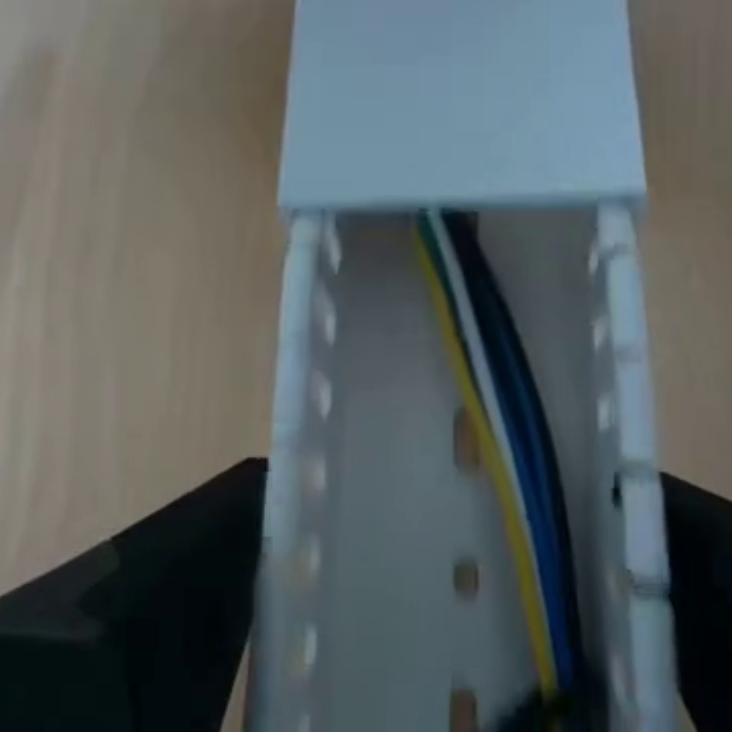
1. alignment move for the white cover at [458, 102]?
Right: 0cm, then up: 6cm.
